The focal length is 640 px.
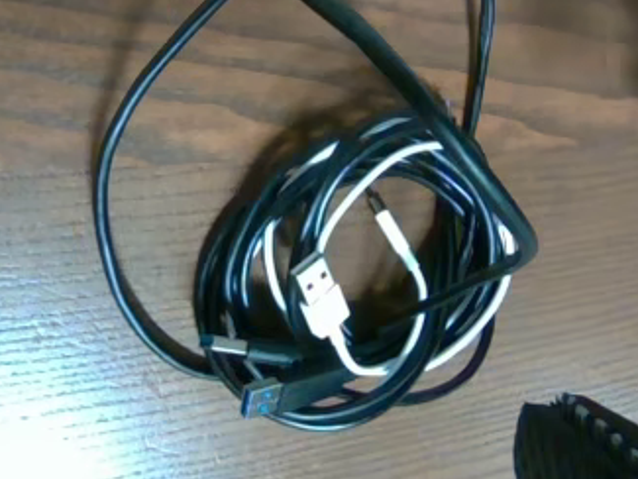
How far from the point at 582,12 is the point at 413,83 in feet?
0.343

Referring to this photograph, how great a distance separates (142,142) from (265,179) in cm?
4.5

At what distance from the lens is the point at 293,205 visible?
224 millimetres

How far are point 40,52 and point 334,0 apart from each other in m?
0.104

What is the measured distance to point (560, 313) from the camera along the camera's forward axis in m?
0.317

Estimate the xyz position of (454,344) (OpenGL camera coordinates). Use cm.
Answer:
(5.1, -4.0, -25.6)

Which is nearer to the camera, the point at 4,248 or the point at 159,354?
the point at 4,248

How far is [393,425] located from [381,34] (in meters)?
0.161

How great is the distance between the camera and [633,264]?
1.103 feet

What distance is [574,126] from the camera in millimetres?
300

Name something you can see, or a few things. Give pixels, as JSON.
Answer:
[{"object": "black cord", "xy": [122, 118]}, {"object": "white cord", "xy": [393, 234]}]

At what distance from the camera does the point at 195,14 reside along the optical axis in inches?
8.04

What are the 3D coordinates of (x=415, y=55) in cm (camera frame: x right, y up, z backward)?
(3.7, 7.2, -25.3)

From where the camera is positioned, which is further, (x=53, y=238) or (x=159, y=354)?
(x=159, y=354)

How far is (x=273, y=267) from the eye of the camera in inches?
9.33

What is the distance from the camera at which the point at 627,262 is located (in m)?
0.334

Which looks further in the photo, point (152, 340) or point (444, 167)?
point (444, 167)

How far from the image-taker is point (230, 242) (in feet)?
0.721
